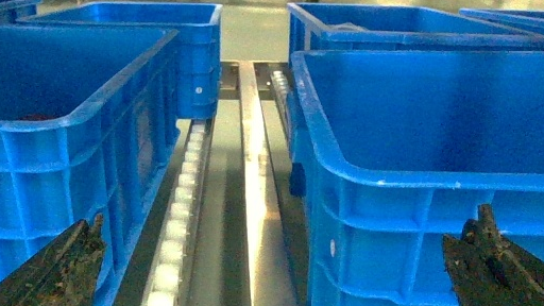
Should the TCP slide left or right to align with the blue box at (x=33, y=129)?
Left for the blue box at (x=33, y=129).

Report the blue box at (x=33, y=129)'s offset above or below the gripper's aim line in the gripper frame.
Go 46 mm down.

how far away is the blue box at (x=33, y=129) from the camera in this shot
Approximately 239 mm.

